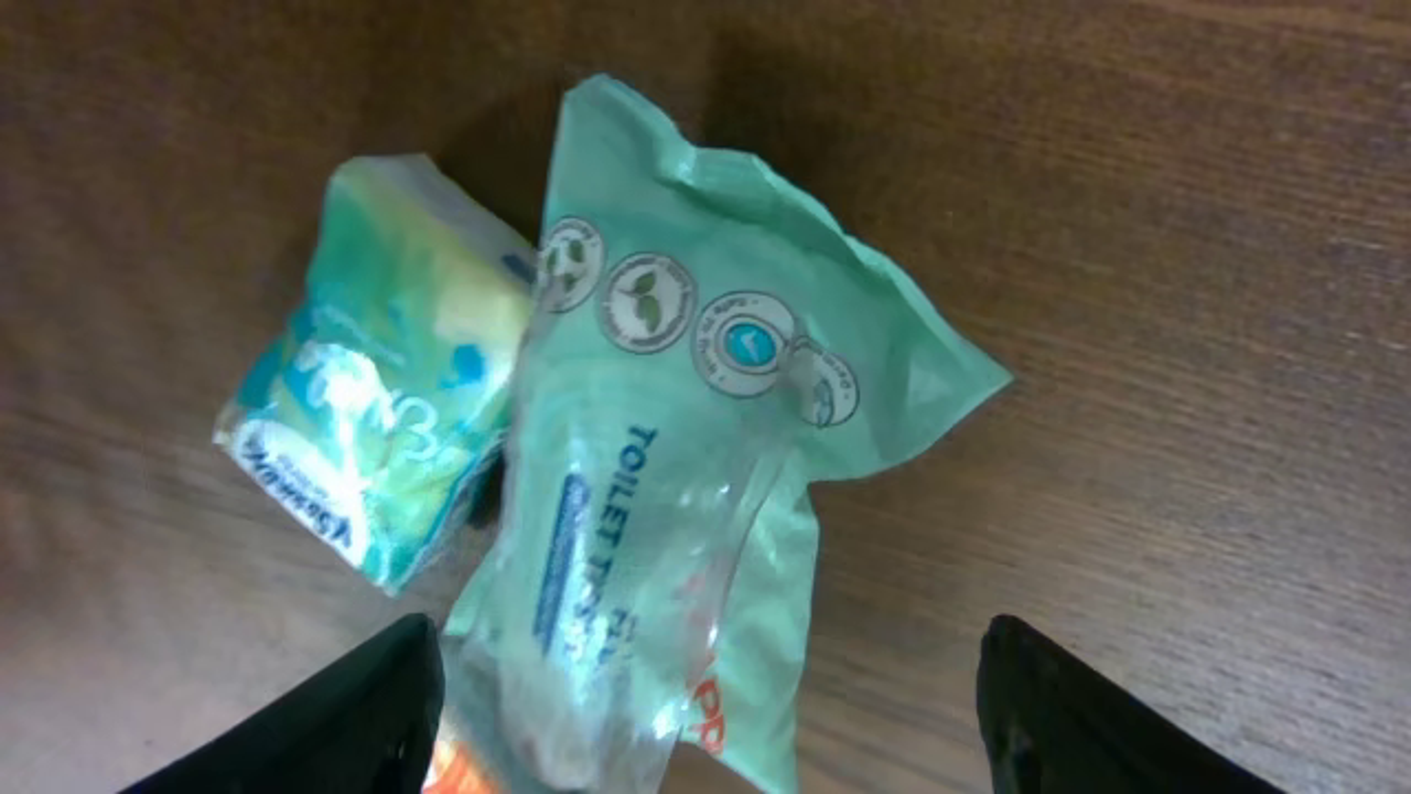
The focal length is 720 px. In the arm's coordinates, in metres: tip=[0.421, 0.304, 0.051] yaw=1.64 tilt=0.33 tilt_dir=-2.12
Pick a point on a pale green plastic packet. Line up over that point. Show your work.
Pale green plastic packet: pixel (746, 367)
Going straight down, the gripper lands at: (727, 597)
Offset right in the picture ≈ 0.004 m
Offset up in the picture ≈ 0.038 m
Picture right, in the arm's axes = (cos(yaw), sin(yaw)) = (cos(1.64), sin(1.64)) = (-0.069, 0.998)
Picture up, in the arm's axes = (-sin(yaw), cos(yaw)) = (-0.998, -0.069)
Move = offset right * picture right + offset up * picture up = 0.004 * (-0.069, 0.998) + 0.038 * (-0.998, -0.069) = (-0.038, 0.001) m
New position = tip + move = (0.421, 0.304) + (-0.038, 0.001) = (0.383, 0.305) m
Length of the move = sqrt((-0.038)^2 + 0.001^2) = 0.038 m
Already lined up (within 0.02 m)? 0.038 >= 0.02, so no
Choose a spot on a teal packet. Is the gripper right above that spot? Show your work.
Teal packet: pixel (364, 417)
Going straight down, the gripper lands at: (727, 597)
Offset right in the picture ≈ -0.071 m
Offset up in the picture ≈ 0.021 m
Picture right, in the arm's axes = (cos(yaw), sin(yaw)) = (cos(1.64), sin(1.64)) = (-0.069, 0.998)
Picture up, in the arm's axes = (-sin(yaw), cos(yaw)) = (-0.998, -0.069)
Move = offset right * picture right + offset up * picture up = -0.071 * (-0.069, 0.998) + 0.021 * (-0.998, -0.069) = (-0.016, -0.072) m
New position = tip + move = (0.421, 0.304) + (-0.016, -0.072) = (0.405, 0.232) m
Length of the move = sqrt((-0.016)^2 + (-0.072)^2) = 0.074 m
Lined up (within 0.02 m)? 0.074 >= 0.02, so no
